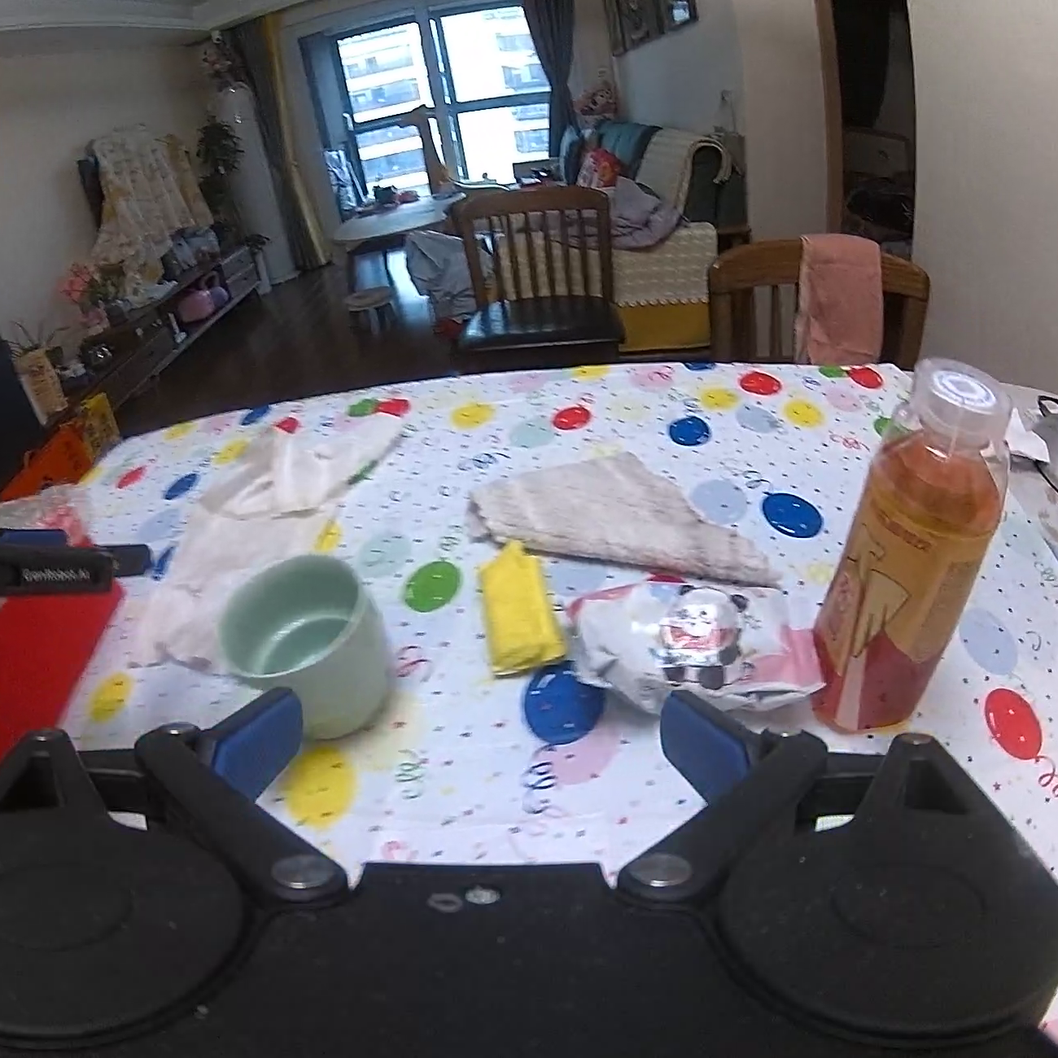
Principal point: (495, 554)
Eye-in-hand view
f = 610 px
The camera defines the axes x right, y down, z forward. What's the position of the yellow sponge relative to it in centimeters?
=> (2.1, 3.9, 34.0)
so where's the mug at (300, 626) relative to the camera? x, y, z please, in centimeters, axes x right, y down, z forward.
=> (-10.7, 4.0, 34.2)
